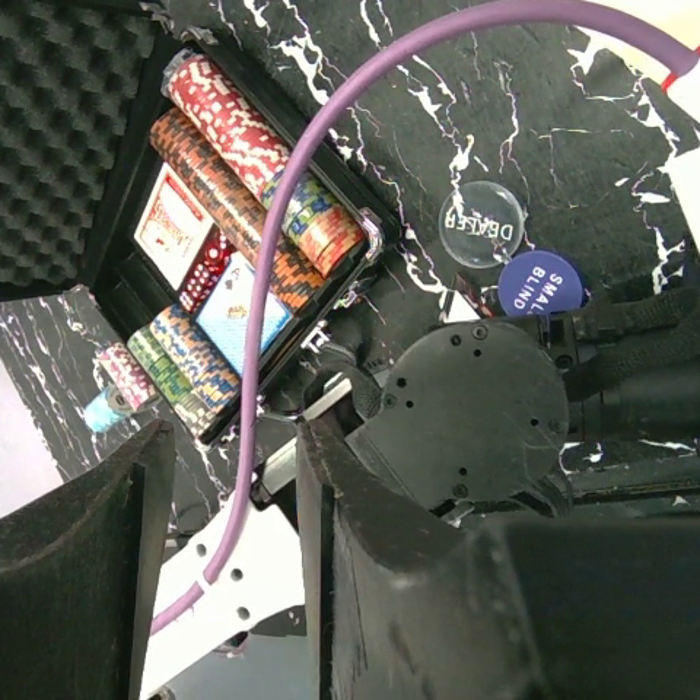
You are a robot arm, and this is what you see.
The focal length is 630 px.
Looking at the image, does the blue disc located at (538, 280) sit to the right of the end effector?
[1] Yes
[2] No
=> [1]
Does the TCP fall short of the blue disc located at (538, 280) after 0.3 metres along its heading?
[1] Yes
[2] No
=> [2]
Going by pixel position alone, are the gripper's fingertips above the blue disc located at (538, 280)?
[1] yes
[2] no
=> [2]
